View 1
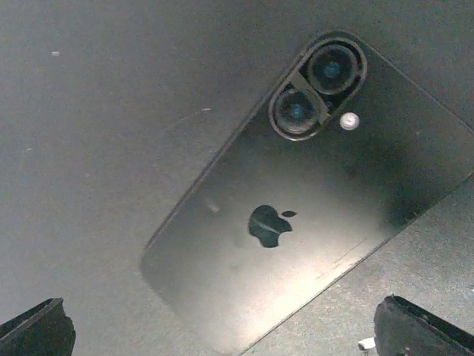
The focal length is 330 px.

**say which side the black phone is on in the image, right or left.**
Right.

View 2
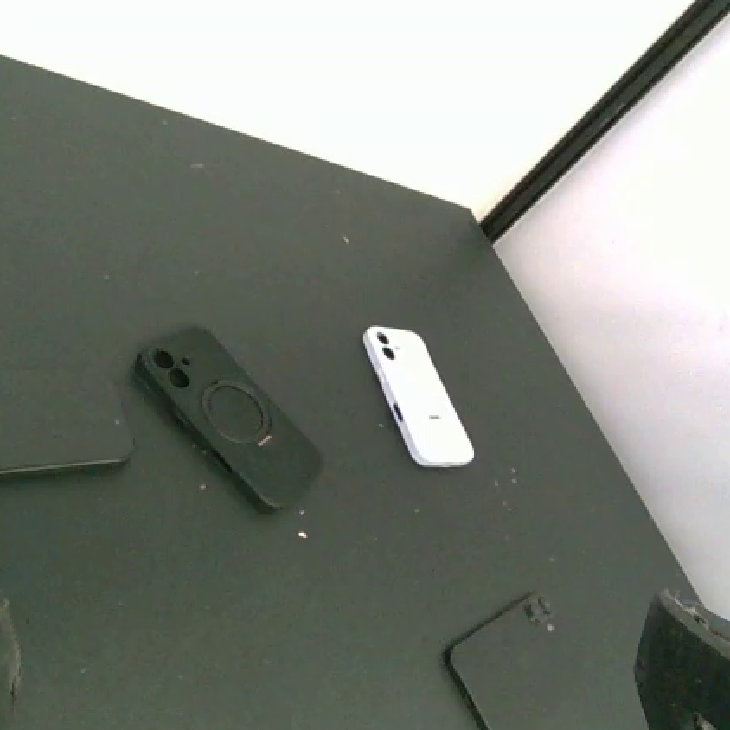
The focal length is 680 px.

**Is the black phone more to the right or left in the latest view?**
Left.

